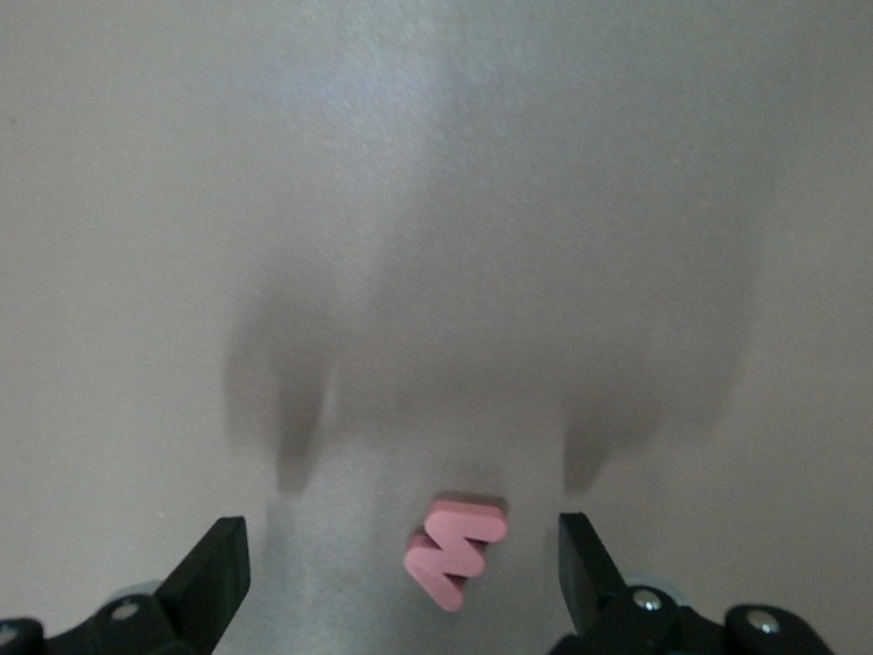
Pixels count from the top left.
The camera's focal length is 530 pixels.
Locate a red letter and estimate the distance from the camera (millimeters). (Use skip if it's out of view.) (459,551), 168mm
